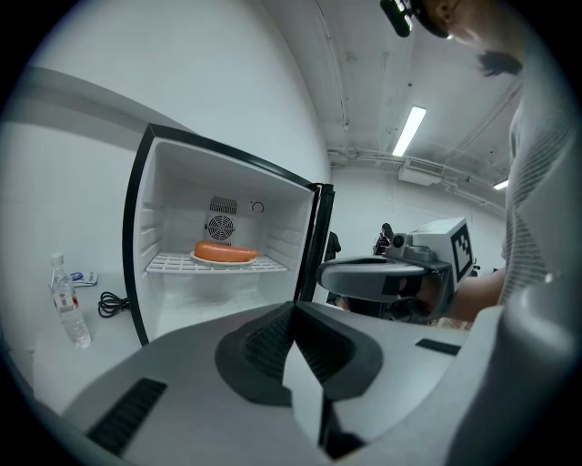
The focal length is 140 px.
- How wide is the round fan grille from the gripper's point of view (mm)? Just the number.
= 81
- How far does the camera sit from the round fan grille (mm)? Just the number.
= 422
